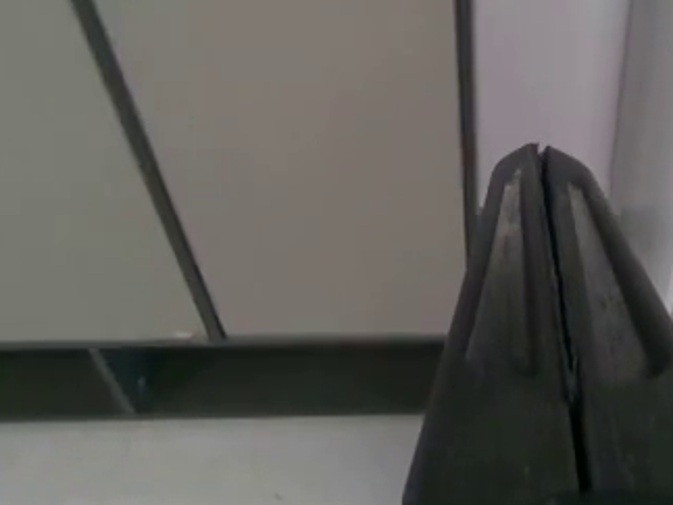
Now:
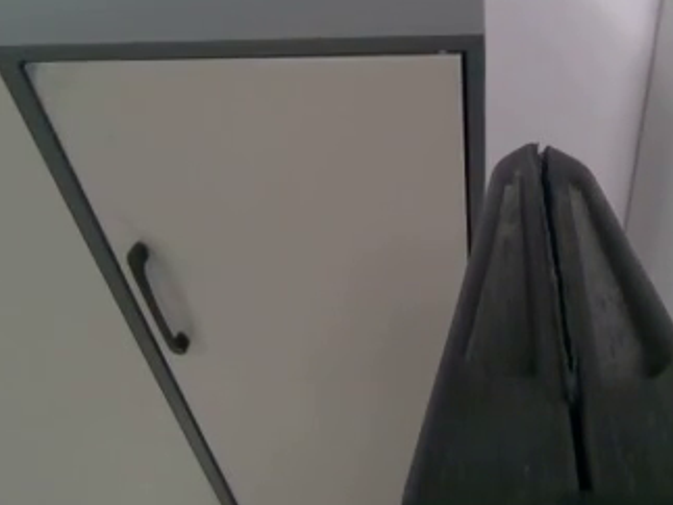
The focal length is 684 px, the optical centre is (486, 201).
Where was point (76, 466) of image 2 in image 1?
[90, 293]
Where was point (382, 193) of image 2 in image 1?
out of view
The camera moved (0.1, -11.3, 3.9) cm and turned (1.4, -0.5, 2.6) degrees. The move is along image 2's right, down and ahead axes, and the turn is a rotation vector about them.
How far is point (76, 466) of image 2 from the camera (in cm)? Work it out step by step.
In image 1: (90, 293)
Lens distortion: small
Corrected for the turn = (90, 293) rotated by (-1.4, 0.5, -2.6) degrees = (101, 327)
Shift in y = 327 - 466 = -139 px
Pixels from centre = 327 - 201 = 126 px
Depth = (focal length * move down - pixels from centre * move ahead) / shift = (684 * (-11.3) - 126 * 3.9) / (-139) = (-7729.2 - 491.4) / (-139) = -8220.6 / (-139) = 59.1 cm
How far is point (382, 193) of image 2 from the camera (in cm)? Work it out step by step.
In image 1: out of view, so can't triangulate
Depth: about 39.3 cm
